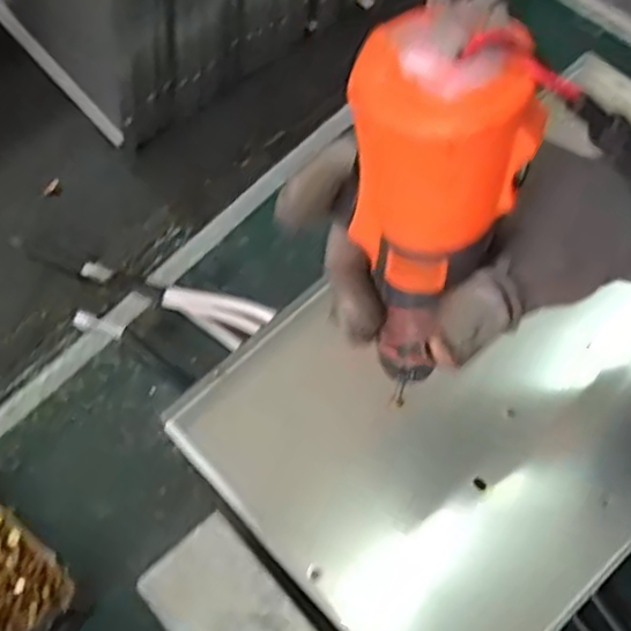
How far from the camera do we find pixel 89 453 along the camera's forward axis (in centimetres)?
58.2

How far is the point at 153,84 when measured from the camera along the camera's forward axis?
660 mm

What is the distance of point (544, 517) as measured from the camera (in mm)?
511

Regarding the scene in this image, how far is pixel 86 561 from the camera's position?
549mm

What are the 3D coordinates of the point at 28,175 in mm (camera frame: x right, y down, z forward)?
(-257, -125, 710)

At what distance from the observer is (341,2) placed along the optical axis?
0.745 metres

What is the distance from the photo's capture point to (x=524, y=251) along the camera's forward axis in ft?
0.878

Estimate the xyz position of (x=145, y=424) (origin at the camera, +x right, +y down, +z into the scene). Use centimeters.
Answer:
(-12.7, 8.4, 58.2)

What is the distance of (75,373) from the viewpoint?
609 millimetres

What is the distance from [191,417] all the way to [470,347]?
0.272m

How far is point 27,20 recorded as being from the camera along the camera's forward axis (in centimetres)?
76.0

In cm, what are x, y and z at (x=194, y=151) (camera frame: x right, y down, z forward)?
(-10.7, -14.6, 70.3)

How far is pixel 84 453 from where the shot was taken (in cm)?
58.2
